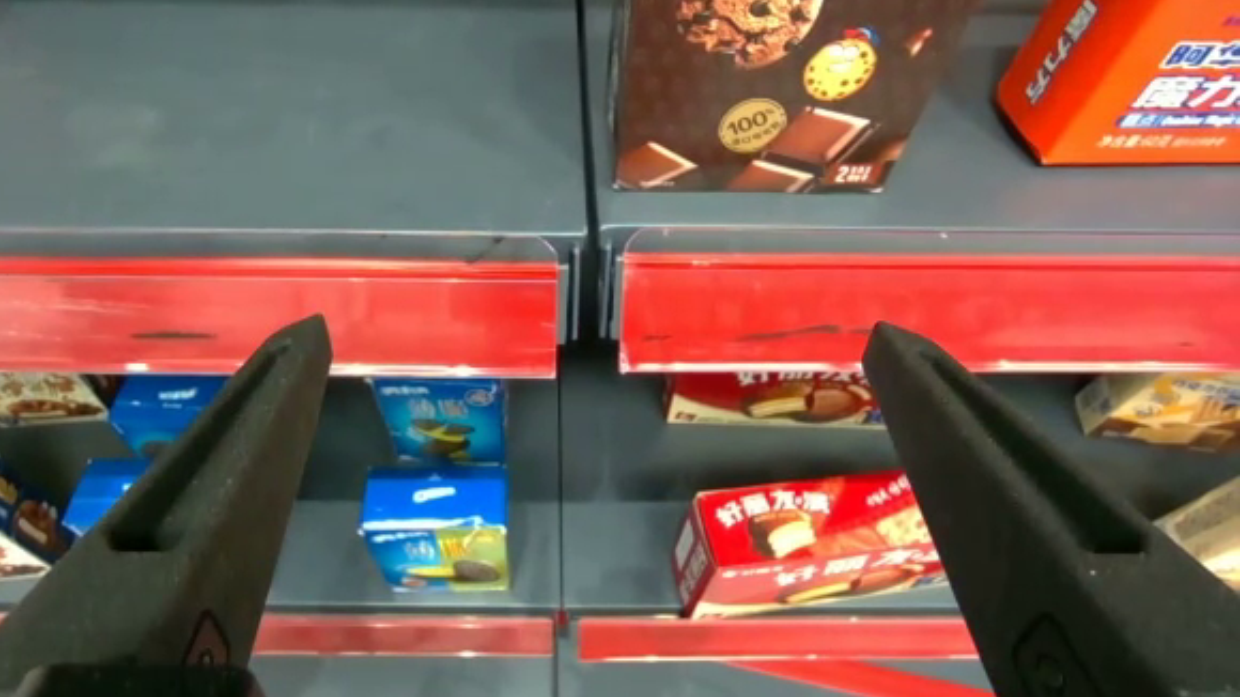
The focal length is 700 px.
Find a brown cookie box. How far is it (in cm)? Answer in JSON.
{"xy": [695, 84], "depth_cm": 19.6}
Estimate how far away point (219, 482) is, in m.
0.085
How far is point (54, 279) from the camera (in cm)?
21.8
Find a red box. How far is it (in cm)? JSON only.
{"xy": [785, 544], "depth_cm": 48.1}
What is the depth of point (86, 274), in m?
0.218
